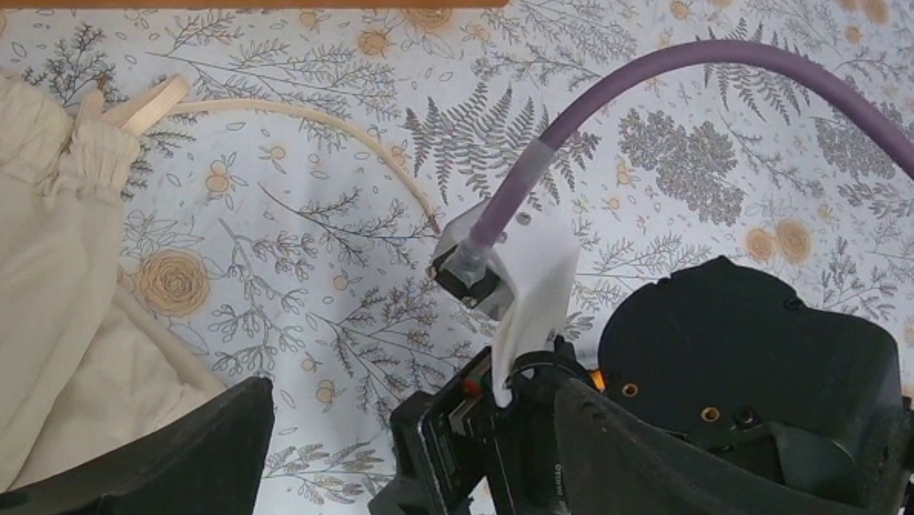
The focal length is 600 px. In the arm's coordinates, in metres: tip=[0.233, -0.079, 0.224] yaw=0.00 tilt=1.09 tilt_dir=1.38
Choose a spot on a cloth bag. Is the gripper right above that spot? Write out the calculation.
Cloth bag: at (56, 371)
Going straight down, the gripper lands at: (293, 411)
Offset right in the picture ≈ -0.117 m
Offset up in the picture ≈ 0.017 m
Picture right, in the arm's axes = (cos(yaw), sin(yaw)) = (cos(0.00), sin(0.00)) = (1.000, 0.000)
Picture up, in the arm's axes = (-sin(yaw), cos(yaw)) = (0.000, 1.000)
Move = offset right · picture right + offset up · picture up = -0.117 · (1.000, 0.000) + 0.017 · (0.000, 1.000) = (-0.117, 0.017) m
Goal = tip + move = (0.233, -0.079) + (-0.117, 0.017) = (0.116, -0.062) m
Length of the move = √((-0.117)² + 0.017²) = 0.118 m
Lined up (within 0.02 m)? 0.118 ≥ 0.02, so no
